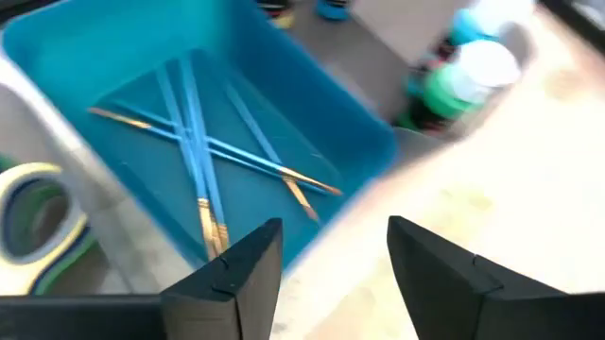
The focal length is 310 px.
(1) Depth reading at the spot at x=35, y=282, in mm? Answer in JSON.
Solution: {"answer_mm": 136}
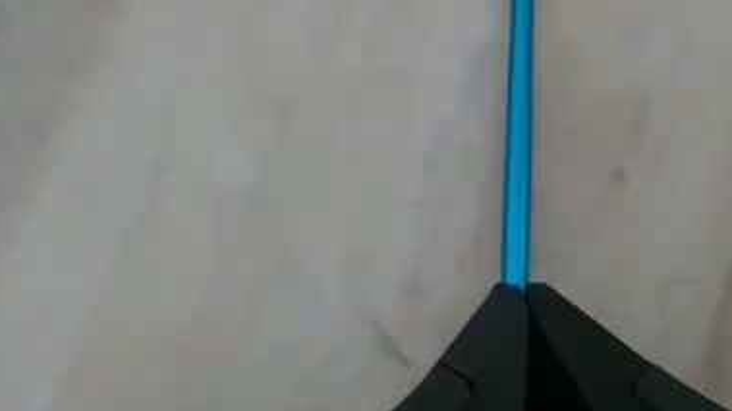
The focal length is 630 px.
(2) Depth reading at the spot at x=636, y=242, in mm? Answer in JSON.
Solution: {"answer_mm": 114}
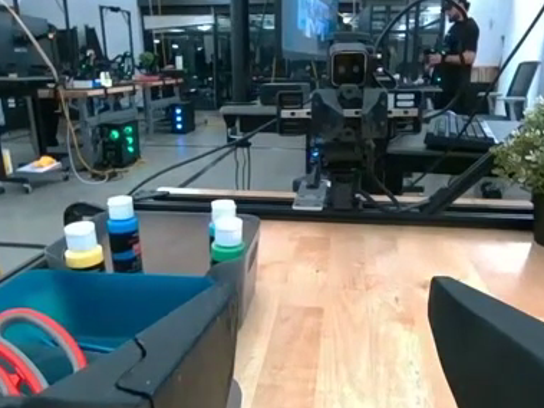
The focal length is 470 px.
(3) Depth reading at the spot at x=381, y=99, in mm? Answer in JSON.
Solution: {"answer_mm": 579}
